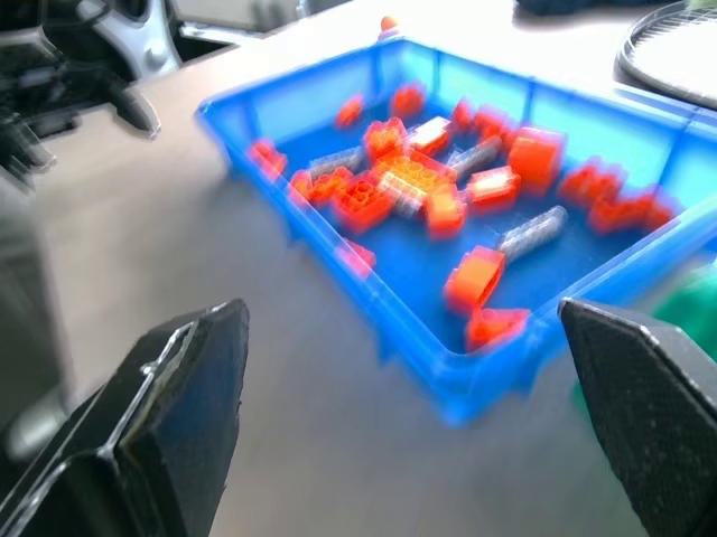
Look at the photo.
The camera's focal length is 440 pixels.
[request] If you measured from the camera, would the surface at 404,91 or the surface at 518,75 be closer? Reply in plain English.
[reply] It's the surface at 518,75.
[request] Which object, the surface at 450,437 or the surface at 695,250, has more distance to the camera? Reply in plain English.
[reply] It's the surface at 695,250.
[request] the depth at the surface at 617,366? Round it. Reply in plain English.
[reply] I'd estimate 8 centimeters.
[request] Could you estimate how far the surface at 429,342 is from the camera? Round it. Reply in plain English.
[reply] 17 centimeters.
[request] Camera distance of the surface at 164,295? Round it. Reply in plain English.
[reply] 30 centimeters from the camera.
